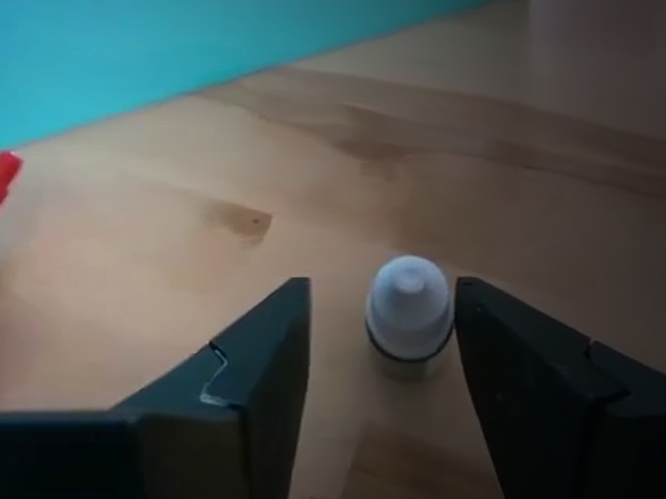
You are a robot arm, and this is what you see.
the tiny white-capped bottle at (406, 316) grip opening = 0.8 inches.
